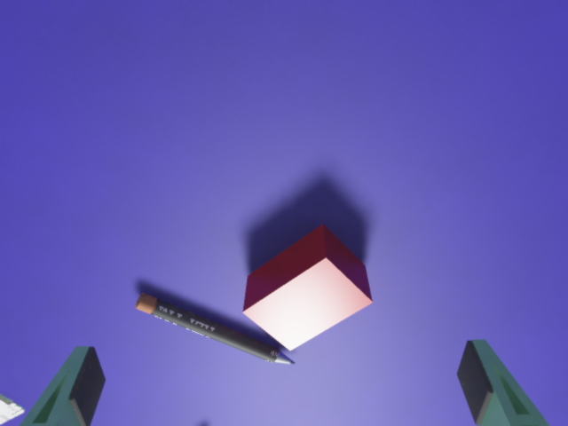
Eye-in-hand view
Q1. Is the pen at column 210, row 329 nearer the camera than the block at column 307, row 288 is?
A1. no

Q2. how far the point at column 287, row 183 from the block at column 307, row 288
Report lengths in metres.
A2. about 0.044 m

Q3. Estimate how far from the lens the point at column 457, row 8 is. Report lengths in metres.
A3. about 0.156 m

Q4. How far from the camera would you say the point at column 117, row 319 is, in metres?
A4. about 0.238 m

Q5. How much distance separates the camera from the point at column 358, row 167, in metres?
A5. about 0.189 m

